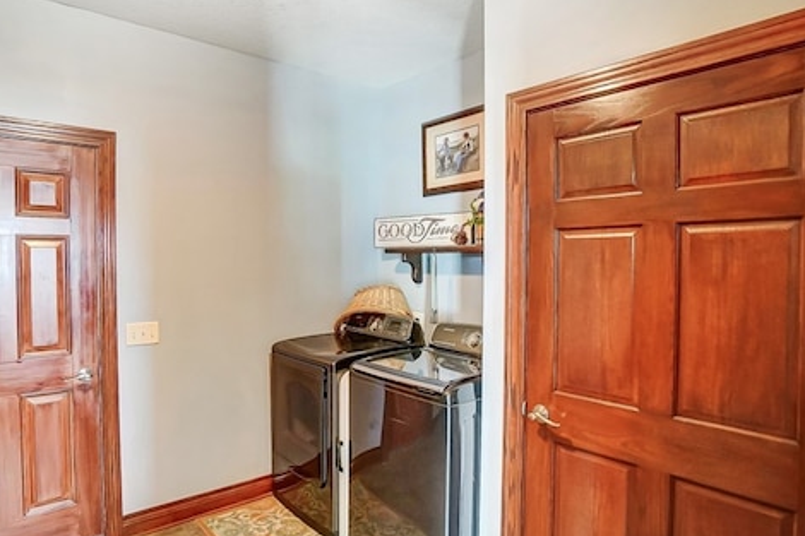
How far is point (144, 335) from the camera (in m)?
2.453
